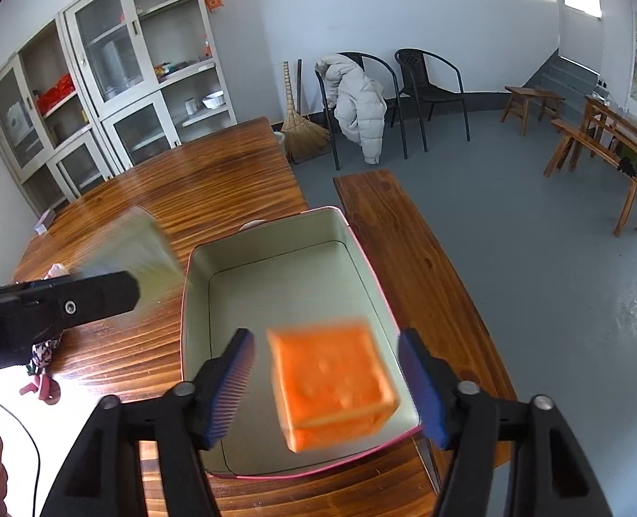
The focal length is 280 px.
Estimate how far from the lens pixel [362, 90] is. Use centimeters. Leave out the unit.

148.9

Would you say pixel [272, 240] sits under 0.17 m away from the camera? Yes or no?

No

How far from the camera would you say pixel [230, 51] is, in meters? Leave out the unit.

1.456

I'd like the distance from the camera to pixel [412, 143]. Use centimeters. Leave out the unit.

198.4

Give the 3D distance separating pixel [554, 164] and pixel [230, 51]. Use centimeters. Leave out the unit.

252.0

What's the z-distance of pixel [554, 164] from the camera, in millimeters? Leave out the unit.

1477

